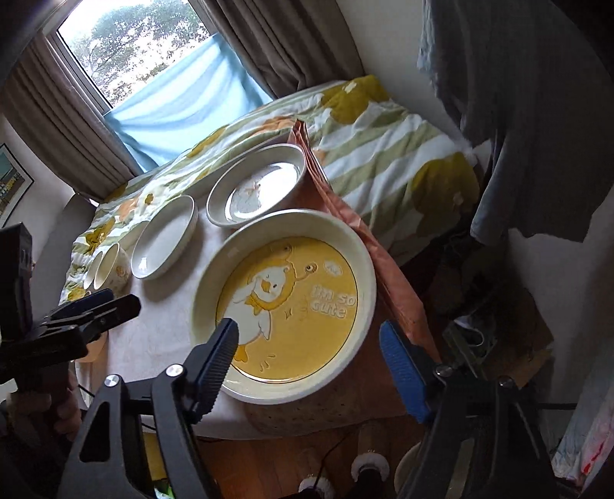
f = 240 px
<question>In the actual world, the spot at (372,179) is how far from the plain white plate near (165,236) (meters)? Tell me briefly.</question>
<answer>Best guess: 0.491 m.</answer>
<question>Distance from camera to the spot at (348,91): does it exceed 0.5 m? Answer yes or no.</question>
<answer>Yes.</answer>
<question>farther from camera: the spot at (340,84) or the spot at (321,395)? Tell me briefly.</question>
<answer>The spot at (340,84) is the farther one.</answer>
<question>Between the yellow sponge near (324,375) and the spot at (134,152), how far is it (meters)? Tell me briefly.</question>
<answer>I can't tell, because I don't see any yellow sponge.</answer>
